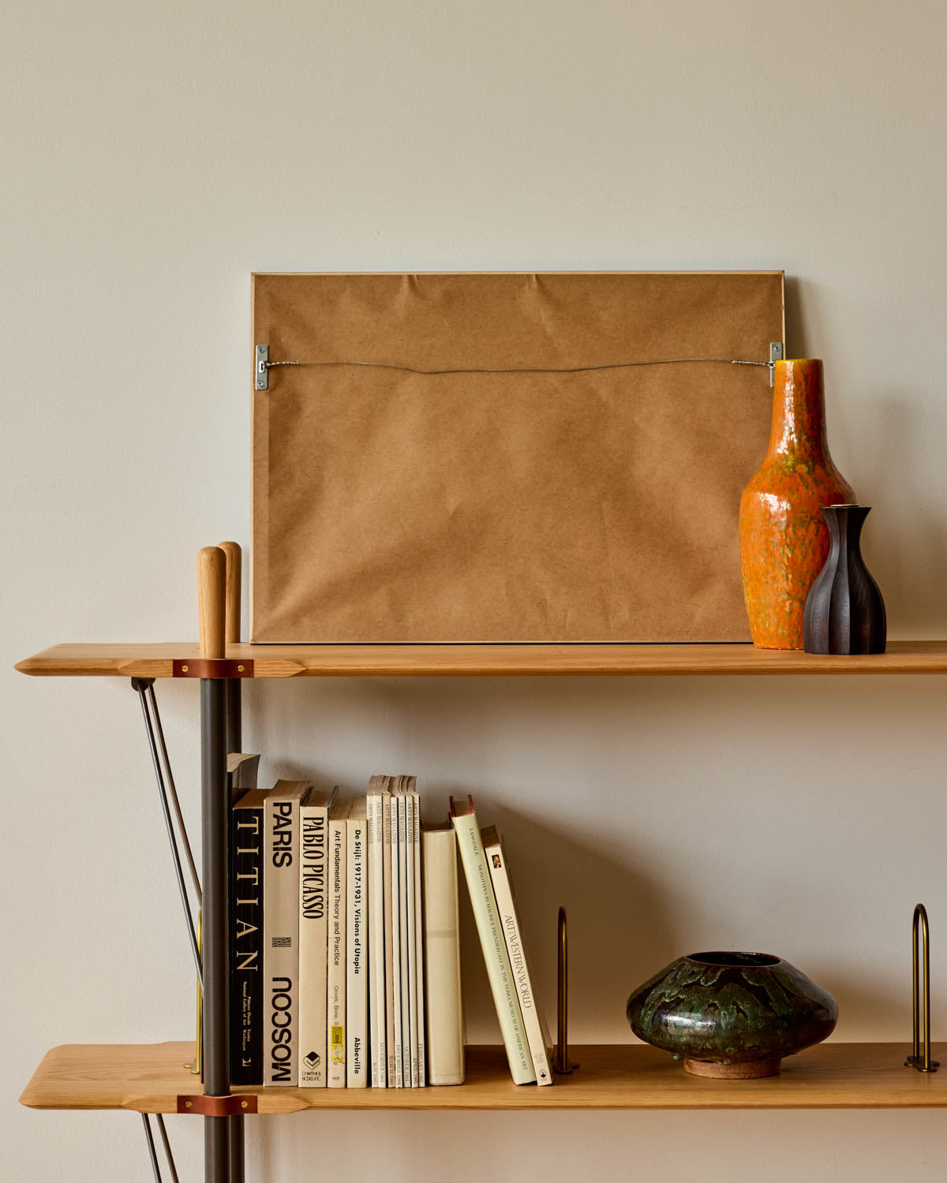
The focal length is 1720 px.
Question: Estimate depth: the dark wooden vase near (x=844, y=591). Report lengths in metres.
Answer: 1.514 m

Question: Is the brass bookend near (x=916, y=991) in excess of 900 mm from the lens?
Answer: yep

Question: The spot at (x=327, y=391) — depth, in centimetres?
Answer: 166.9 cm

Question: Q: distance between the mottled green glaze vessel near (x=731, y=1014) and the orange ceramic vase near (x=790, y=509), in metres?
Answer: 0.454 m

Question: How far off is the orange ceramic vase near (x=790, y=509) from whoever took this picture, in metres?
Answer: 1.561 m

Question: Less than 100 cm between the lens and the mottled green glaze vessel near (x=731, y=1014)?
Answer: nope

